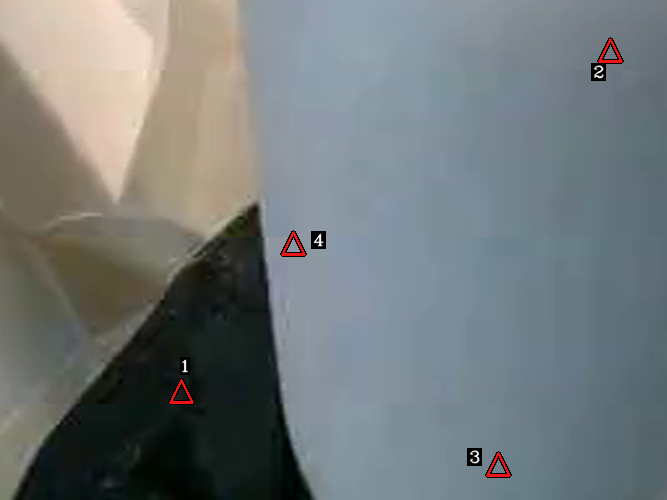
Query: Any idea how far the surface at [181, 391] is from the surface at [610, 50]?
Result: 4.0 cm
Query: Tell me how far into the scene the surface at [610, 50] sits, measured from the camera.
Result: 4.7 cm
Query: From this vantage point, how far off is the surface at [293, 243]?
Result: 6.4 cm
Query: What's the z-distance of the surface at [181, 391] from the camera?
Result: 7.3 cm
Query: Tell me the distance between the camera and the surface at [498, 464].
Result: 6.1 cm
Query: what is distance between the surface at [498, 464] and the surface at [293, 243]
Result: 1.8 cm
